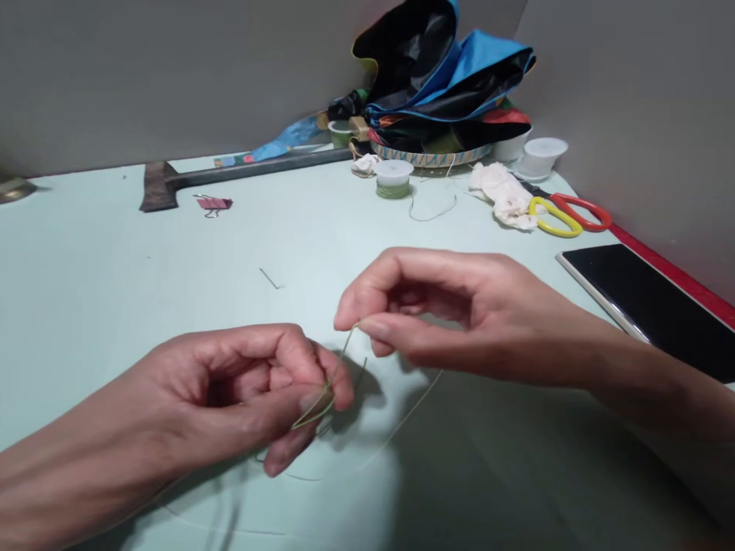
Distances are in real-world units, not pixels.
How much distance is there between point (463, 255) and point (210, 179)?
401 mm

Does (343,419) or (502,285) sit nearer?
(502,285)

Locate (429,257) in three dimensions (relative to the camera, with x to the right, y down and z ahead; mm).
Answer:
(26, -10, 97)

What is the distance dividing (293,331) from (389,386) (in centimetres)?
10.4

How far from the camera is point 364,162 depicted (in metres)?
0.337

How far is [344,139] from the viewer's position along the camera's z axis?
1.218 feet

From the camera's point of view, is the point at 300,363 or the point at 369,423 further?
the point at 369,423

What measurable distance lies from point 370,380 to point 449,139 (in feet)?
1.261

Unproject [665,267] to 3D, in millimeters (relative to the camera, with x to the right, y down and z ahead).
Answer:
(313, -10, 233)

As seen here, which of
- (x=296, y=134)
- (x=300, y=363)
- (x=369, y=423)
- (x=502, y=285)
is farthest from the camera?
(x=296, y=134)

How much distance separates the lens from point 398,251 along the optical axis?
4.03 inches

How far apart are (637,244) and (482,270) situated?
0.313 metres

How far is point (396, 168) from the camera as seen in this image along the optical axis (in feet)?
0.941

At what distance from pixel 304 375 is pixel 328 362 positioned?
0.053 ft

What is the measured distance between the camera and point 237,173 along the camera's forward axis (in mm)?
354

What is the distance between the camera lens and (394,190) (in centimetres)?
30.2

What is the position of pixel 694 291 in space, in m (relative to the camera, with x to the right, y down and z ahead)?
(0.323, 0.021, 0.217)

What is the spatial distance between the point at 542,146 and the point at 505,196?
104mm

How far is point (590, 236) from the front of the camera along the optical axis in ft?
0.844

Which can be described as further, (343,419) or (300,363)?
(343,419)

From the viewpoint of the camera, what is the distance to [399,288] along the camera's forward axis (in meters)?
0.130

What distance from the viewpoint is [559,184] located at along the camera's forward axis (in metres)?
0.314

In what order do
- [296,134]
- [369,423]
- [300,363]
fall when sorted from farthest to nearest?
[296,134] → [369,423] → [300,363]
